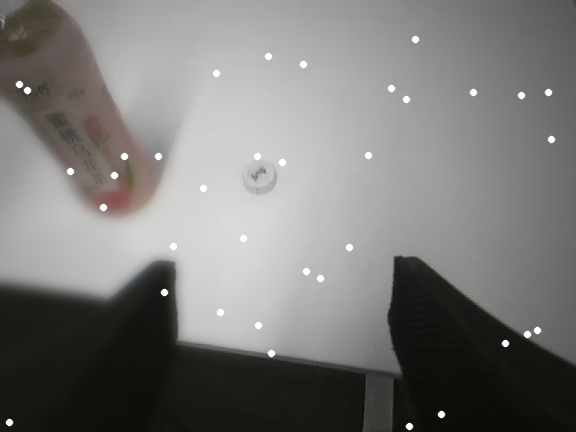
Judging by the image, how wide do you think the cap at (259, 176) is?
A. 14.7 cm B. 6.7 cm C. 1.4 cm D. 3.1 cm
D
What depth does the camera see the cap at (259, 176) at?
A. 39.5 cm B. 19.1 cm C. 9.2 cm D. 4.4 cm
A
